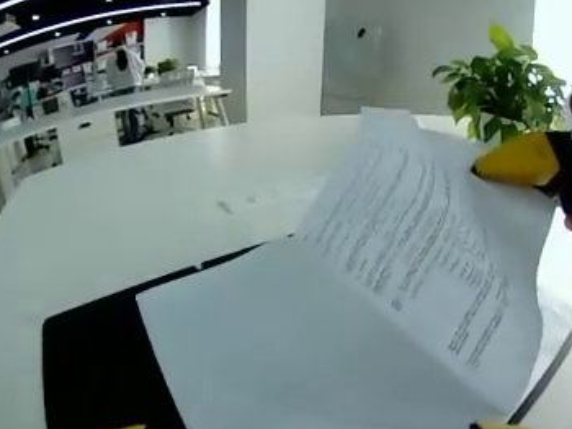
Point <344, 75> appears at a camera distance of 344 centimeters.
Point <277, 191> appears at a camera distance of 55 centimeters.
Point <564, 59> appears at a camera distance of 161 centimeters.
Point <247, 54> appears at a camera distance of 258 centimeters.
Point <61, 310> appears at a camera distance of 30 centimeters.
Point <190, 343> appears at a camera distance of 26 centimeters.
